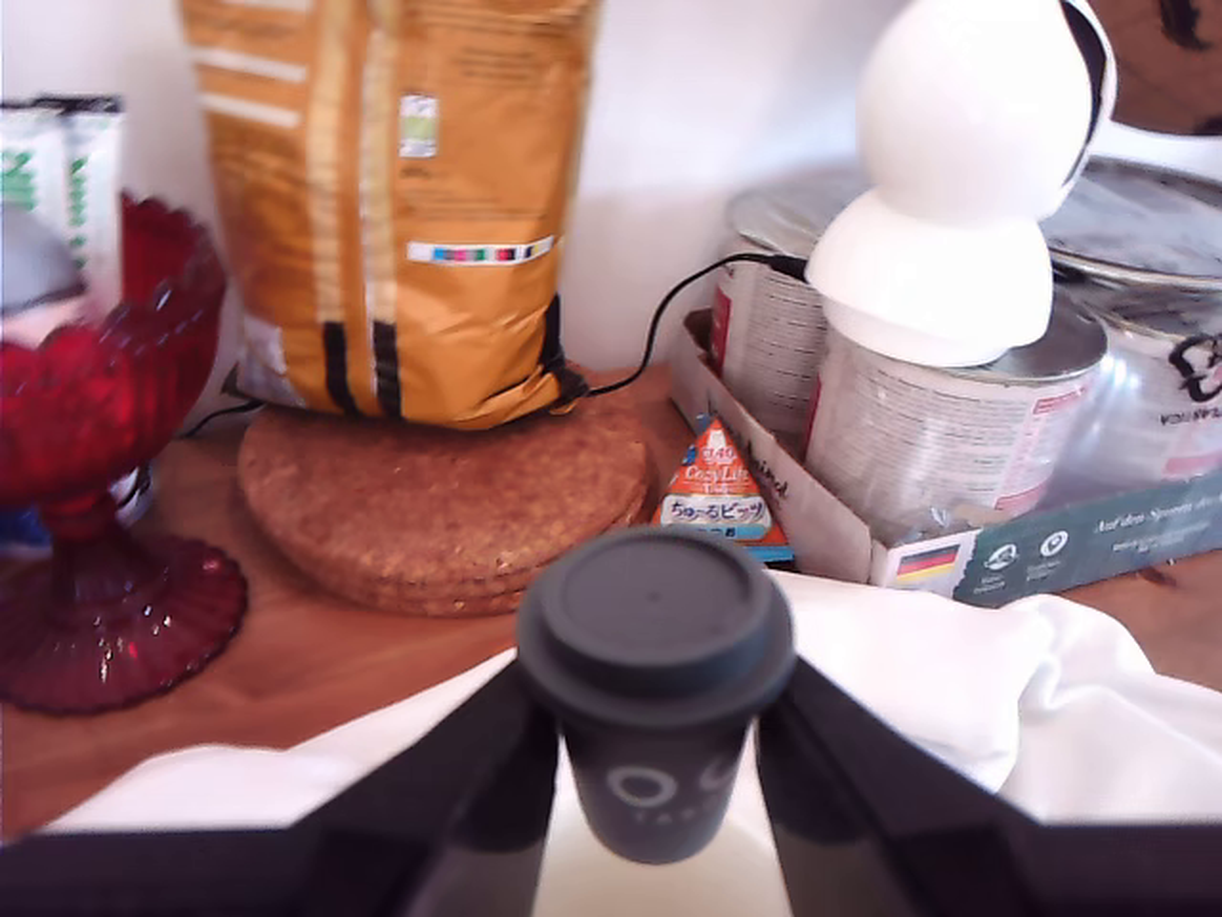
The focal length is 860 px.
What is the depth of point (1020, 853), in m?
0.055
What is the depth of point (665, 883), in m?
0.201
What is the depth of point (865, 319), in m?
0.309
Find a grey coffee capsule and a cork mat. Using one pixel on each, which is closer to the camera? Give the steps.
Grey coffee capsule: at (655, 648), depth ≈ 9.2 cm
Cork mat: at (451, 497), depth ≈ 36.1 cm
Depths: 9.2 < 36.1
Answer: grey coffee capsule
